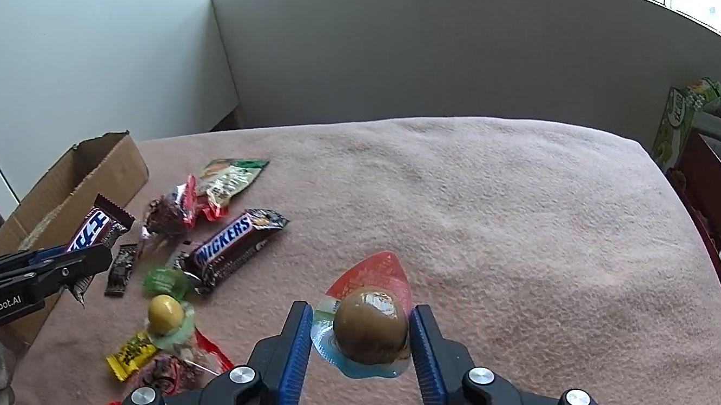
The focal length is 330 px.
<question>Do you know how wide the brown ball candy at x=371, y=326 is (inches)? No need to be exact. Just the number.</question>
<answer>1</answer>
